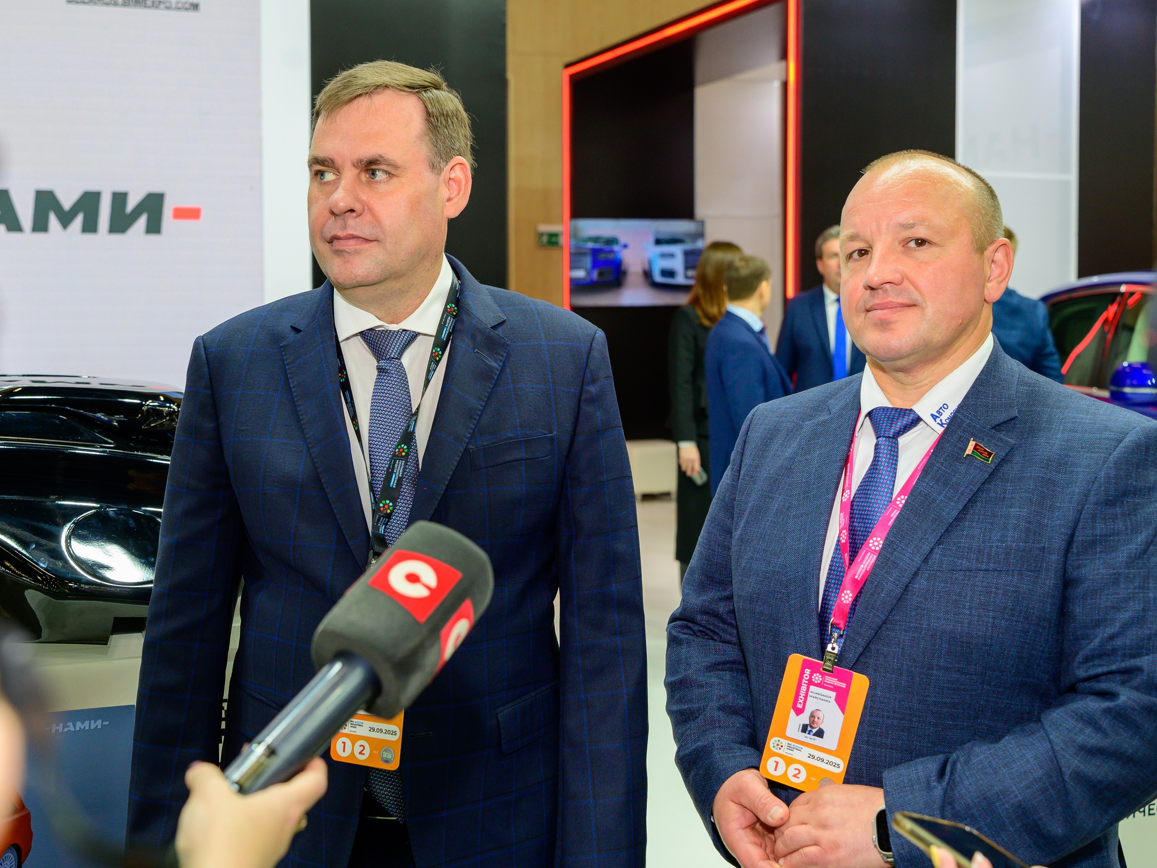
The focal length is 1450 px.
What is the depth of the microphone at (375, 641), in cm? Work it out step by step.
Edges: (462, 534), (241, 793)
Physical span across the line of sight ≈ 23.0 cm
Apparent span = √((462 − 241)² + (793 − 534)²) = 340 px
Distance from the camera = focal length × physical span ÷ apparent span = 1450 × 23.0 ÷ 340 = 98.1 cm
